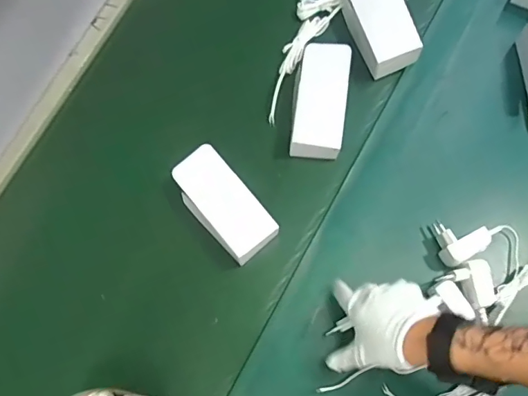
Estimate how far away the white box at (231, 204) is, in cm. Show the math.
Endpoints: (182, 159), (260, 250)
Real size ≈ 15.3 cm
Size in pixels = sqrt((260 - 182)^2 + (250 - 159)^2) = 120 px
Focal length ≈ 470 px
Depth = focal length * real size / size in pixels = 470 * 15.3 / 120 = 59.9 cm
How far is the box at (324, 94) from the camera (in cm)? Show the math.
Endpoints: (326, 43), (314, 159)
Real size ≈ 15.6 cm
Size in pixels = sqrt((326 - 314)^2 + (159 - 43)^2) = 117 px
Depth = focal length * real size / size in pixels = 470 * 15.6 / 117 = 62.7 cm
